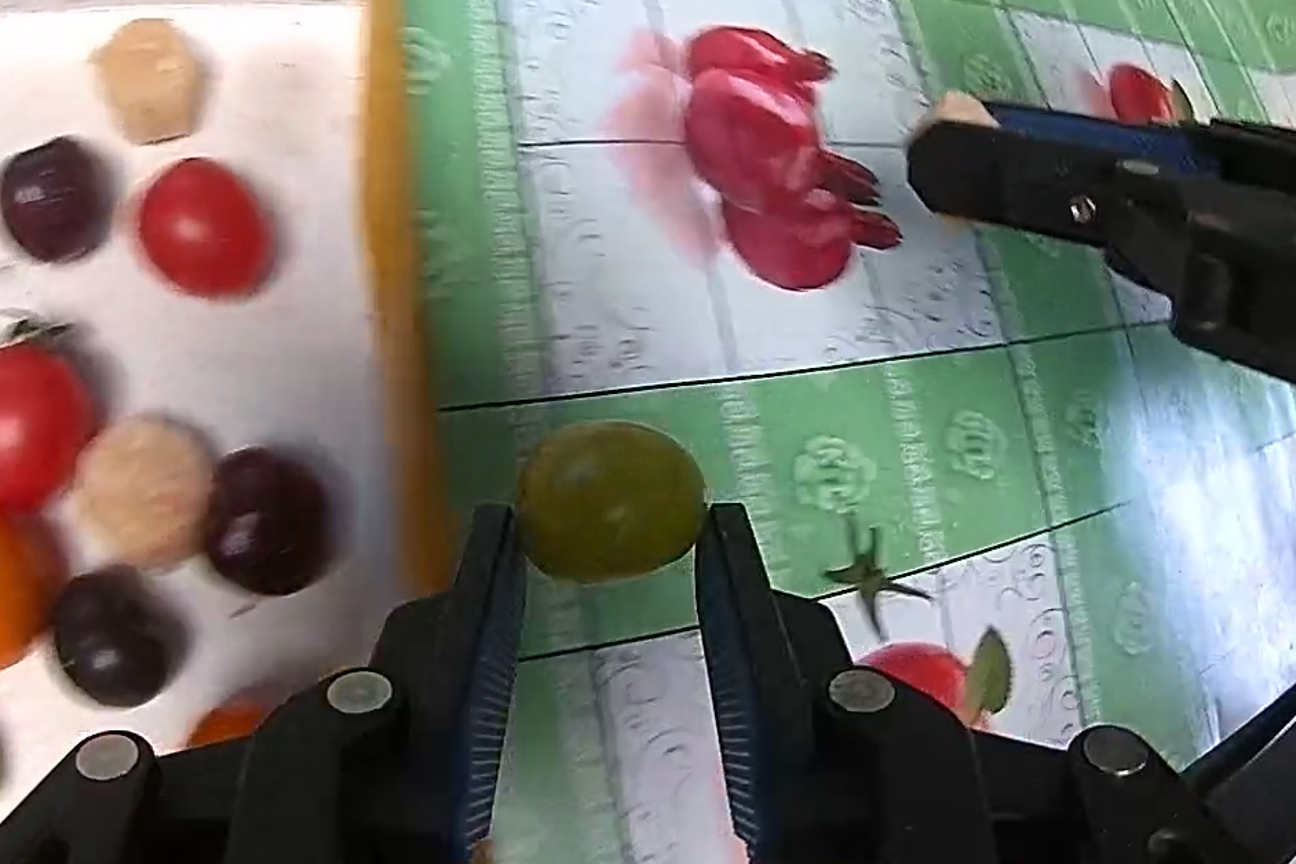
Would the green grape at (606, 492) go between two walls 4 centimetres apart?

Yes.

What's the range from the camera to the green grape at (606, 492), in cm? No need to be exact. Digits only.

11

